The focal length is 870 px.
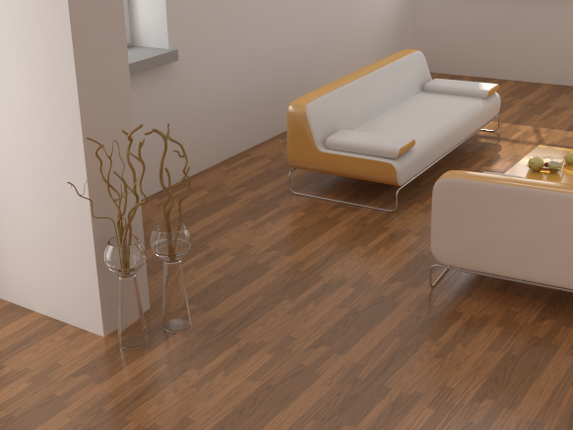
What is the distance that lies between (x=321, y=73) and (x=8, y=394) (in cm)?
479

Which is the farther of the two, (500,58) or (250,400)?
(500,58)

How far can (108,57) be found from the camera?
13.1 feet

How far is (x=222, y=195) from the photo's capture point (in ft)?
20.1

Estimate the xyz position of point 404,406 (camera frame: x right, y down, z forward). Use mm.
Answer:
(488, 803, 3770)

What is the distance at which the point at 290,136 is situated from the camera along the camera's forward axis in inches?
235

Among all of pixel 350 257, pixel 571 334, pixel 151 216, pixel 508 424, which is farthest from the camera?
pixel 151 216

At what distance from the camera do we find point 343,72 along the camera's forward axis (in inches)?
324

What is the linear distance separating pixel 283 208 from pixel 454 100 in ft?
6.19

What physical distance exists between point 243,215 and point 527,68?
170 inches

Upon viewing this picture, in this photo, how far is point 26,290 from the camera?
4.57 meters

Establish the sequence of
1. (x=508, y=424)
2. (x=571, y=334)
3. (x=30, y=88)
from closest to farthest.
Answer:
1. (x=508, y=424)
2. (x=30, y=88)
3. (x=571, y=334)

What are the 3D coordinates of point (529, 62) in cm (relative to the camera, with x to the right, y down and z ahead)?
(238, -151, 881)

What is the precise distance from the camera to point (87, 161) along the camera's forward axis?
3992 mm

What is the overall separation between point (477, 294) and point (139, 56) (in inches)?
108

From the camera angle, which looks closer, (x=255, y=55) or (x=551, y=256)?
(x=551, y=256)

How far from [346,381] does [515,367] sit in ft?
2.50

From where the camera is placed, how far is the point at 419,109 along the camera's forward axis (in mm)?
6698

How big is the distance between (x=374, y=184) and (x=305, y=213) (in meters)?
0.71

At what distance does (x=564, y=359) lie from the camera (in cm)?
410

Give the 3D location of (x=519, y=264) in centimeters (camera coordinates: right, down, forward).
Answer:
(114, 24, 444)

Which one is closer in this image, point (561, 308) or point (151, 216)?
point (561, 308)

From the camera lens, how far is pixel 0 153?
4311 mm
